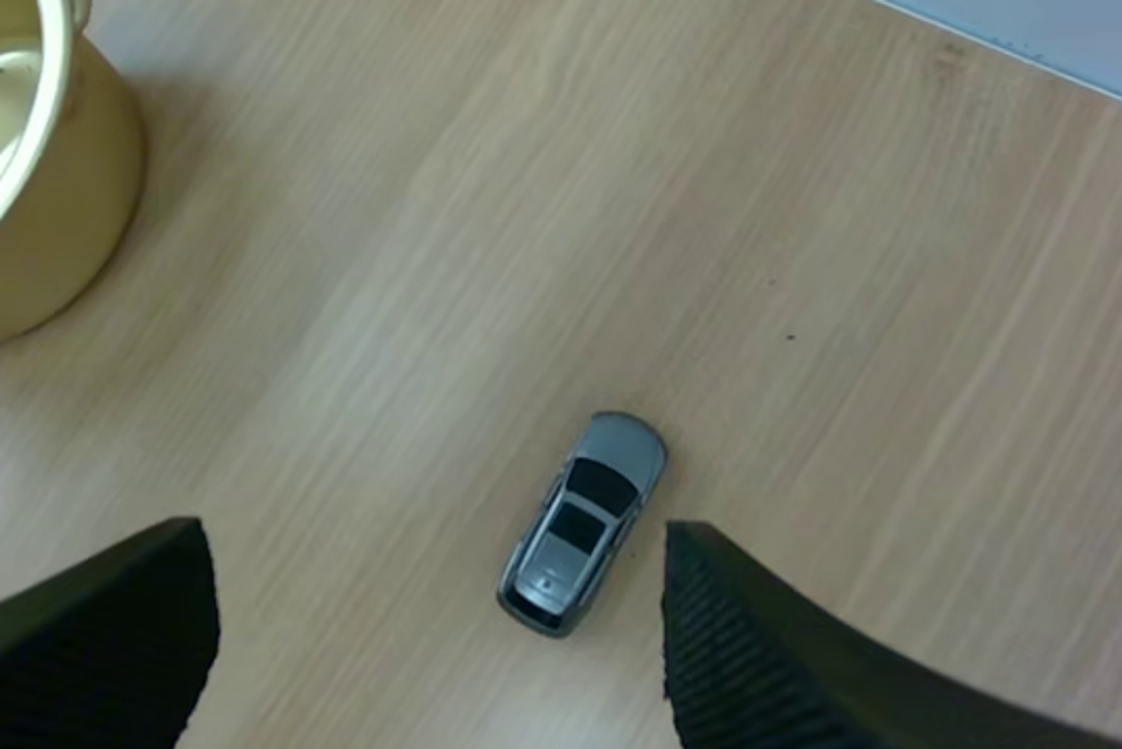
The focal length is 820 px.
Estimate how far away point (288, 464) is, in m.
0.270
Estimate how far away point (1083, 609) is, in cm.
21.9
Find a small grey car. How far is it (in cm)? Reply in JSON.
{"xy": [596, 500], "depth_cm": 22.9}
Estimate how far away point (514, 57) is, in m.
0.294
